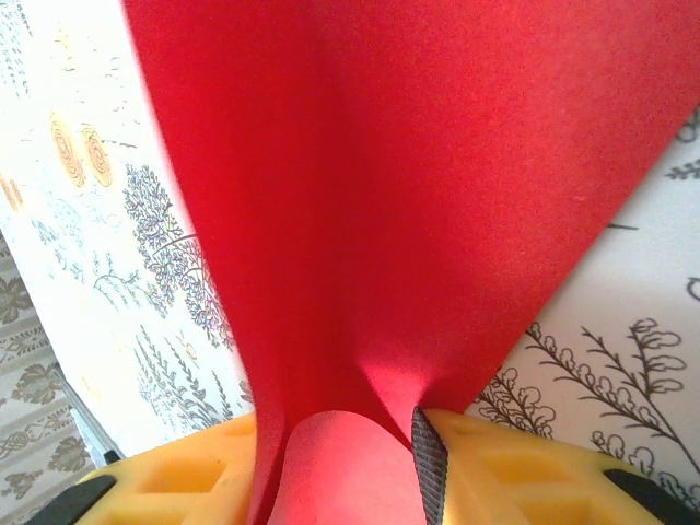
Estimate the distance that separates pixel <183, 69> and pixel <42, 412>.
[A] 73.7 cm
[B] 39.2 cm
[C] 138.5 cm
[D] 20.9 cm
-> [A]
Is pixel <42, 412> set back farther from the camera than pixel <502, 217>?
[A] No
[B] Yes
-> [B]
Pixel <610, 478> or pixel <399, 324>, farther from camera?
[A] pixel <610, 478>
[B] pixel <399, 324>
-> [B]
